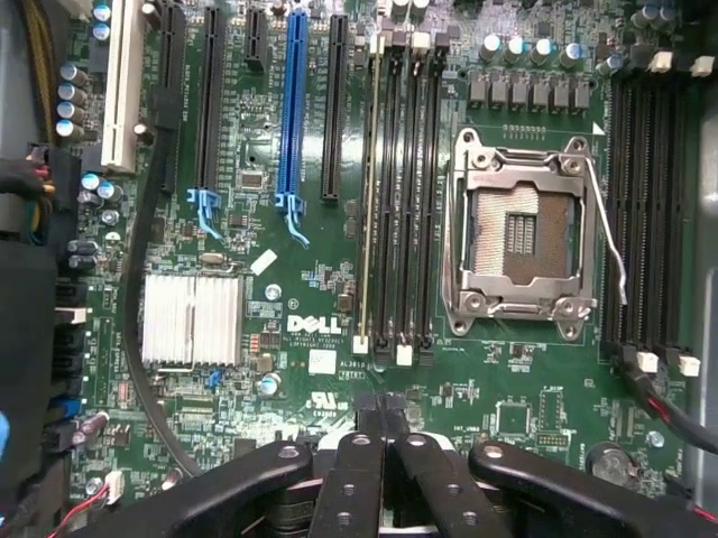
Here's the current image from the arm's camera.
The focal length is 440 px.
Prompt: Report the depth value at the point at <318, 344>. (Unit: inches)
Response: Roughly 8.6 in

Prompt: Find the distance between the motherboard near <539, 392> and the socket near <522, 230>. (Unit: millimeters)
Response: Roughly 82 mm

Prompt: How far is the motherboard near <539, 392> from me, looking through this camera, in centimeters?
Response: Roughly 22.0 cm

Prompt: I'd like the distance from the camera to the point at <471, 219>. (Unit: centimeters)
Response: Roughly 21.9 cm

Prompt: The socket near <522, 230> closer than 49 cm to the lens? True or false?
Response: True

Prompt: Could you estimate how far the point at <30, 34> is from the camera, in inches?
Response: Roughly 7.8 in

